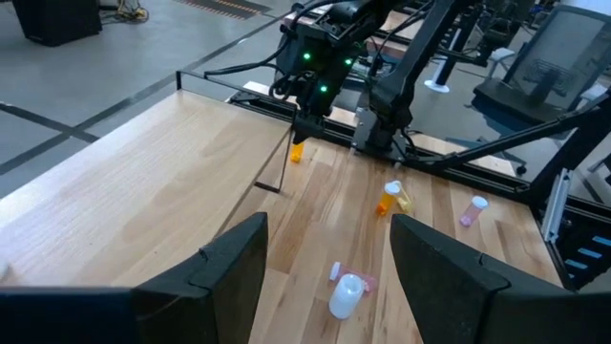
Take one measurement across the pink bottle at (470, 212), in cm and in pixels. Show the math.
Real size ~ 6.6 cm
Edge pixels: (461, 224), (483, 198)
Size in the image = sqrt((483 - 461)**2 + (224 - 198)**2) = 34 px
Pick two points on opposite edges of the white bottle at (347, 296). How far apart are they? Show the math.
Real size ~ 3.2 cm
Edge pixels: (334, 290), (357, 302)
Size in the image = sqrt((357 - 334)**2 + (302 - 290)**2) = 26 px
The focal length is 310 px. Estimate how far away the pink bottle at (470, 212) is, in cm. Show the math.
Distance from the camera = focal length * real size / size in the image = 310 * 6.6 / 34 = 60.2 cm
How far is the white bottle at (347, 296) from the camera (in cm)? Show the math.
Distance from the camera = focal length * real size / size in the image = 310 * 3.2 / 26 = 38.2 cm
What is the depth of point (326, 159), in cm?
68.1
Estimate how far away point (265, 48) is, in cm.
340.5
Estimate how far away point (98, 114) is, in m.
2.00
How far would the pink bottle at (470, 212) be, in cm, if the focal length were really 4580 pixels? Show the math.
Distance from the camera = focal length * real size / size in the image = 4580 * 6.6 / 34 = 889.1 cm
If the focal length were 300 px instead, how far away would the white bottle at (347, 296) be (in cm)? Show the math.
Distance from the camera = focal length * real size / size in the image = 300 * 3.2 / 26 = 36.9 cm
